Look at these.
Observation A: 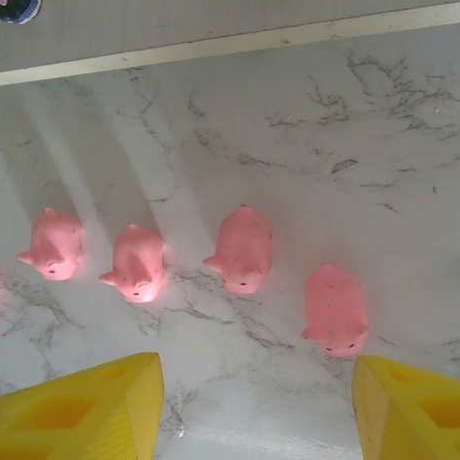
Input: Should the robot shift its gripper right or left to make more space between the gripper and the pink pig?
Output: left
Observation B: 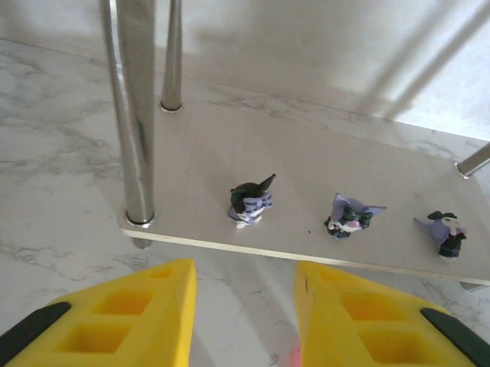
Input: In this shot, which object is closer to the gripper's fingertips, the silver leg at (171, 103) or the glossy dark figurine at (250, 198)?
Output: glossy dark figurine
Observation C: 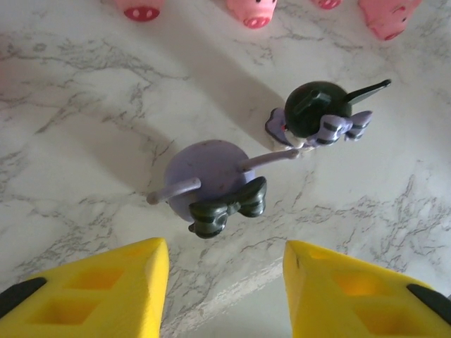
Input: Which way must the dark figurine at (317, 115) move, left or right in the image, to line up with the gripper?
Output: left
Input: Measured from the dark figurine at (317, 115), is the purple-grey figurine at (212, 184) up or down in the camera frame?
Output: down
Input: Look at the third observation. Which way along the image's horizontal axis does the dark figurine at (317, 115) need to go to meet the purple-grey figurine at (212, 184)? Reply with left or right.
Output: left
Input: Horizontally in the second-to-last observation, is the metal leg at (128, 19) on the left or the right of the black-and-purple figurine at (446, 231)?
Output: left
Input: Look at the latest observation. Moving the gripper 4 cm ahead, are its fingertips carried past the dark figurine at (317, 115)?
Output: no
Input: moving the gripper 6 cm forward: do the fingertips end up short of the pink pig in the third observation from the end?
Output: yes
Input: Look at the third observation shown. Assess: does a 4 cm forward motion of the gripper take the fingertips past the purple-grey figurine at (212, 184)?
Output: yes
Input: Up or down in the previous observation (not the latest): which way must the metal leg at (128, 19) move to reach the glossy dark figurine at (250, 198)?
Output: down
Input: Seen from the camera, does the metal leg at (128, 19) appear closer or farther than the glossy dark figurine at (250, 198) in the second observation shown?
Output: closer
